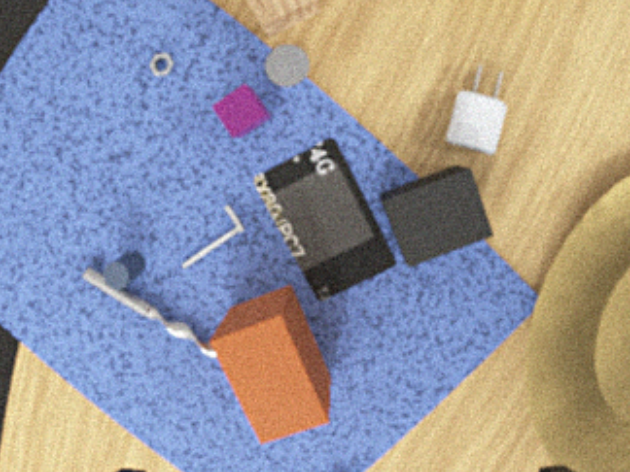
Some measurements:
Straight-line distance, the card @ (325,220) to the block @ (275,366)?
1: 4 inches 2: 7 inches 3: 2 inches
1
distance camera the card @ (325,220)
1: 13 inches 2: 24 inches
1
Estimate the distance from the camera to the cap @ (123,270).
1: 5 inches 2: 12 inches 3: 8 inches 4: 18 inches
2
Which is the closer of the two, the point at (471,436) or the plug @ (477,119)?
1: the plug @ (477,119) 2: the point at (471,436)
1
Checking: how far is the coin @ (286,65) from my camera right now?
1: 20 inches 2: 12 inches 3: 7 inches
2
